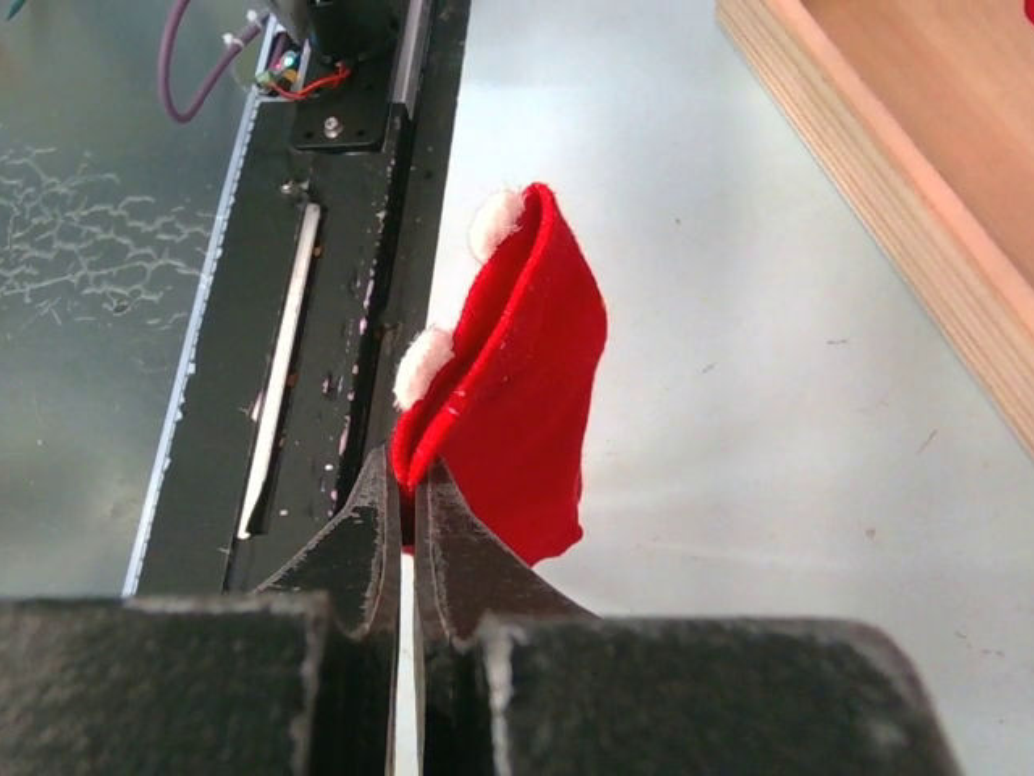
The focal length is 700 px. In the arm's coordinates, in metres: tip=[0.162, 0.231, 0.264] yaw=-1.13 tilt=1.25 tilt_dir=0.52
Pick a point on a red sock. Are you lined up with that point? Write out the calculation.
Red sock: at (493, 380)
Where the gripper would land if it went straight down: (510, 575)
Gap right in the image ≈ 0.021 m, after correcting for the viewing angle (in raw pixels, the point is left of the landing spot)
Gap up in the image ≈ 0.009 m
Image right, in the arm's axes = (cos(yaw), sin(yaw)) = (cos(-1.13), sin(-1.13)) = (0.427, -0.904)
Image up, in the arm's axes = (-sin(yaw), cos(yaw)) = (0.904, 0.427)
Move = gap right × image right + gap up × image up = 0.021 × (0.427, -0.904) + 0.009 × (0.904, 0.427) = (0.017, -0.015) m
New position = tip + move = (0.162, 0.231) + (0.017, -0.015) = (0.179, 0.216) m
Length of the move = √(0.017² + (-0.015)²) = 0.023 m
Lined up (within 0.02 m)? 0.023 ≥ 0.02, so no
